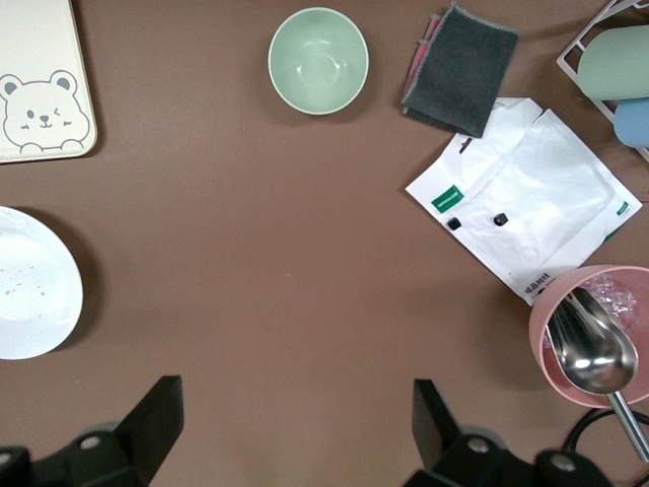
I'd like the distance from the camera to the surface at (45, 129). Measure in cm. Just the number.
52.8
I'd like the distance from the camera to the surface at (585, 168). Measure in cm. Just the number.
54.8
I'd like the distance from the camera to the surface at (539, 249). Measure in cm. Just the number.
57.0
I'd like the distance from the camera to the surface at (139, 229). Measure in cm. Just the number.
56.3
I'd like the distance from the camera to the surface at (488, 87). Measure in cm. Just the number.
51.3
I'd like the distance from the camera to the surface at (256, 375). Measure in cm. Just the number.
61.3
